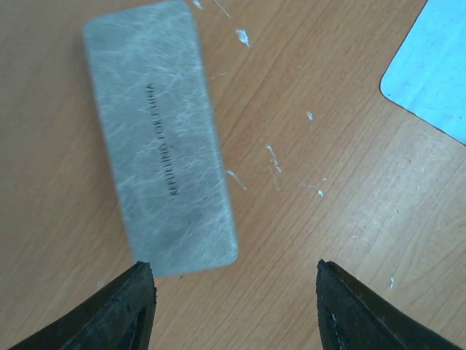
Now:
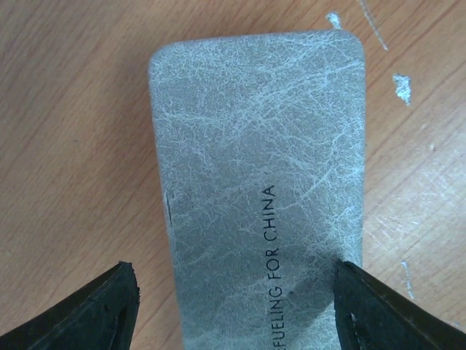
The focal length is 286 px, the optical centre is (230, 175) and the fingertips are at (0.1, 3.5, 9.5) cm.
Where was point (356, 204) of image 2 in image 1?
[199, 87]
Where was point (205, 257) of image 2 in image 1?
[122, 129]
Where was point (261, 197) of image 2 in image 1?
[146, 90]
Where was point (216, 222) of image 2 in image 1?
[124, 107]
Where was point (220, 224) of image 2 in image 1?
[127, 108]
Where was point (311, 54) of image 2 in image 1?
[160, 12]
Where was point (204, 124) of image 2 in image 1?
[111, 54]
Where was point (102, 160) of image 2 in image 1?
[70, 103]
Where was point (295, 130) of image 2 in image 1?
[158, 51]
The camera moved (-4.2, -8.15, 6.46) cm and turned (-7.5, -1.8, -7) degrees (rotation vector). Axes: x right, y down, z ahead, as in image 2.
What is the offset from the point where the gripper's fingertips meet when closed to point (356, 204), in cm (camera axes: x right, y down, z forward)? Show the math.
Match in image 1: (199, 87)
Lens distortion: small
Corrected for the turn = (199, 87) rotated by (7.5, 1.8, 7) degrees = (221, 42)
Parallax in y = 42 - 204 = -162 px
Pixels from centre = 42 - 175 = -133 px
Depth = (focal length · move down - pixels from centre · move ahead) / parallax = (286 · (-8.15) - (-133) · 6.46) / (-162) = (-2330.9 - (-859.18)) / (-162) = -1471.72 / (-162) = 9.1 cm
Right of the camera = (x - centre x) · depth / focal length = (356 - 230) · 9.1 / 286 = 4.0 cm
Down from the camera = (y - centre y) · depth / focal length = (204 - 175) · 9.1 / 286 = 0.9 cm
From the fingertips = (right, down, depth) - fingertips = (4.0, 0.9, 9.1) - (0.1, 3.5, 9.5) = (3.9, -2.6, -0.4) cm
Between the fingers? no
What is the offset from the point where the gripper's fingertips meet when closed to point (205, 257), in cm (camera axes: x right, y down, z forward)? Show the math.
Match in image 1: (122, 129)
Lens distortion: small
Corrected for the turn = (122, 129) rotated by (7.5, 1.8, 7) degrees = (138, 78)
Parallax in y = 78 - 257 = -179 px
Pixels from centre = 78 - 175 = -97 px
Depth = (focal length · move down - pixels from centre · move ahead) / parallax = (286 · (-8.15) - (-97) · 6.46) / (-179) = (-2330.9 - (-626.62)) / (-179) = -1704.28 / (-179) = 9.5 cm
Right of the camera = (x - centre x) · depth / focal length = (205 - 230) · 9.5 / 286 = -0.8 cm
Down from the camera = (y - centre y) · depth / focal length = (257 - 175) · 9.5 / 286 = 2.7 cm
From the fingertips = (right, down, depth) - fingertips = (-0.8, 2.7, 9.5) - (0.1, 3.5, 9.5) = (-0.9, -0.8, 0.0) cm
Between the fingers? yes
